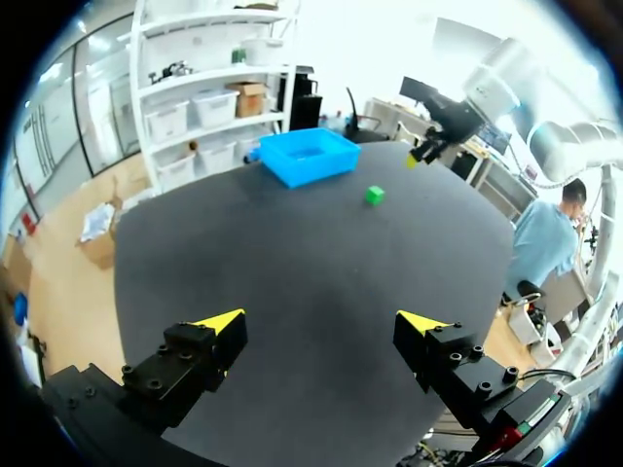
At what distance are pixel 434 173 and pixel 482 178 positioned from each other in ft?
6.685

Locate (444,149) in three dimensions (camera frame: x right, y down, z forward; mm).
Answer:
(239, -171, 317)

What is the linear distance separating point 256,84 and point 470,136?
4.769ft

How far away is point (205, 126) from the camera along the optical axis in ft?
3.517

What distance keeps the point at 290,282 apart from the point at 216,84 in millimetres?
1842

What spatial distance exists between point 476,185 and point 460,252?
240.6cm

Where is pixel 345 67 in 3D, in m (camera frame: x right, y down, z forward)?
(0.297, -2.050, 1.825)

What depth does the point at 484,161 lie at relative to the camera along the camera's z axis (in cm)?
179.4

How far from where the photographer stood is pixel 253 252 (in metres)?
0.323

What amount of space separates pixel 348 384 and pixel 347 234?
26.1 cm

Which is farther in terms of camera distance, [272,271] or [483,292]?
[483,292]

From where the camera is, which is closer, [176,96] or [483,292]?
[483,292]

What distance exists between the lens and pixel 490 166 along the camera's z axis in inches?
69.20

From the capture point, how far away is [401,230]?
0.426 m

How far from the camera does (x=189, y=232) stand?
32.5 centimetres

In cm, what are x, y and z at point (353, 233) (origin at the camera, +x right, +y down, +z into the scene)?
(6.4, -0.8, 39.2)

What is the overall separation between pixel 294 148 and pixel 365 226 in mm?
336

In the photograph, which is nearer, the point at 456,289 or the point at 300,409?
the point at 300,409

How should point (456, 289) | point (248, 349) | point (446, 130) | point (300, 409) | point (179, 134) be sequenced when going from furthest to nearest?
point (179, 134), point (456, 289), point (446, 130), point (248, 349), point (300, 409)

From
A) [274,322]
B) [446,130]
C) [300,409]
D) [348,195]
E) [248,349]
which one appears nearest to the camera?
[300,409]

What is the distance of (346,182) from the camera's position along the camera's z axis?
517 mm

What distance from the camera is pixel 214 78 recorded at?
1.153 m

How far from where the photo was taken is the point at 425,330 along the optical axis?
0.277 ft
